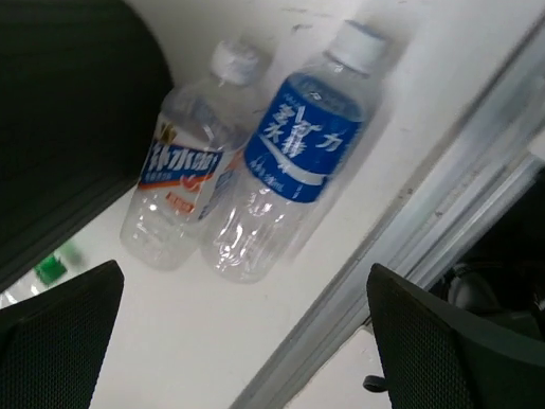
point (112, 181) to the bin wall at (18, 120) depth separation: 9.2 cm
sensor-to-point (31, 46) distance: 22.8 cm
point (31, 46) distance from the bin wall at (18, 120): 4.8 cm
point (464, 389) camera range: 7.8 cm
point (433, 250) range from camera: 33.7 cm
